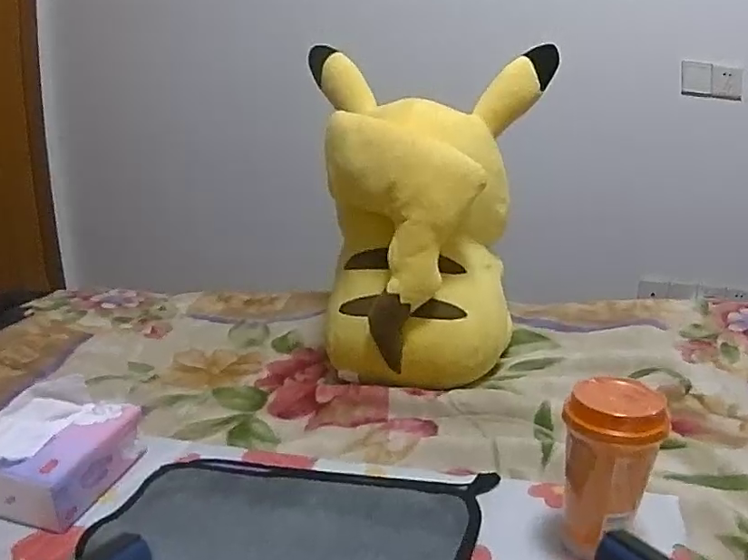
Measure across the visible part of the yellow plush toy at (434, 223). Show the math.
True size ≈ 35.7 cm
Endpoints: (434, 102), (436, 388)
Size in the image = √((436 − 434)² + (388 − 102)²) = 286 px
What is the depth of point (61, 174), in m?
1.938
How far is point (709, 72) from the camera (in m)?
1.452
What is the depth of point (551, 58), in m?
0.820
